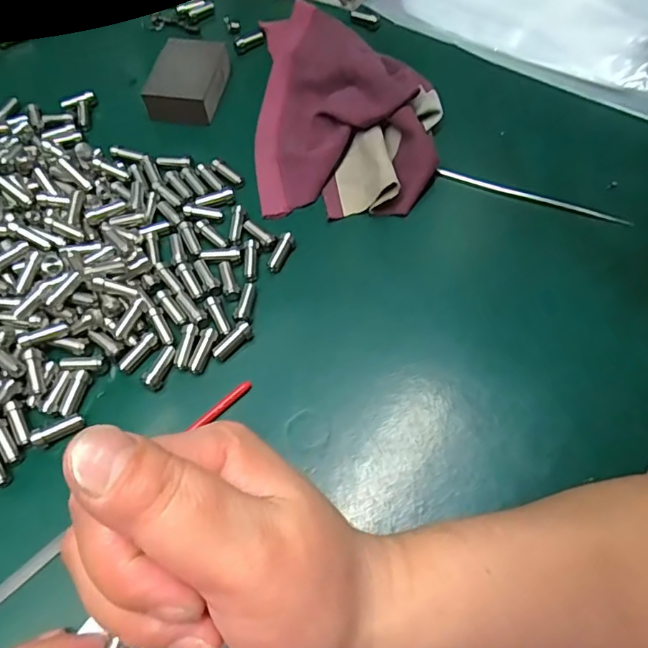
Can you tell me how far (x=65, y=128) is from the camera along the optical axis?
412 millimetres

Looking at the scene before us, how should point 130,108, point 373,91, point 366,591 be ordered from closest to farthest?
point 366,591 → point 373,91 → point 130,108

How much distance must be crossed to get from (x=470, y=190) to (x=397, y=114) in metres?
0.075

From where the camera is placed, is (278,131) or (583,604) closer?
(583,604)

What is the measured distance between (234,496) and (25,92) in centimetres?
46.8

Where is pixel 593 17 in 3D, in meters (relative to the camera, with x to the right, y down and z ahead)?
(0.221, -0.252, 0.434)

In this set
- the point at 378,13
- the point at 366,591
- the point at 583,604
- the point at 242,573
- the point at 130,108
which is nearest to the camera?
the point at 242,573

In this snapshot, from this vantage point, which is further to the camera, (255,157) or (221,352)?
(255,157)

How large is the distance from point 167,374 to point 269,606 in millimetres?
202

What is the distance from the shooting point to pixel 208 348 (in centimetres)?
31.5

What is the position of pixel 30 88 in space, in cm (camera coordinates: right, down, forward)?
(-25.6, -20.5, 46.1)

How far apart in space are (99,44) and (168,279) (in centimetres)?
29.5

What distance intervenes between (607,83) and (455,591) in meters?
0.408

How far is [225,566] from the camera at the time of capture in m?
0.127

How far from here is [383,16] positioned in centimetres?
48.2

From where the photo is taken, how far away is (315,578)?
14.0 cm

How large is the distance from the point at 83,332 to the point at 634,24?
46.7 cm

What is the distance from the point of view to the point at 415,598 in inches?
6.42

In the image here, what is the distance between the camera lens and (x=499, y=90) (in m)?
0.445

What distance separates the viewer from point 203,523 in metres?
0.126

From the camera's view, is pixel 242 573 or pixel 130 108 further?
pixel 130 108

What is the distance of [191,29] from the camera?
0.483 meters

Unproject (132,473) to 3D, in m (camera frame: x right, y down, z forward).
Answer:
(-0.045, 0.035, 0.123)
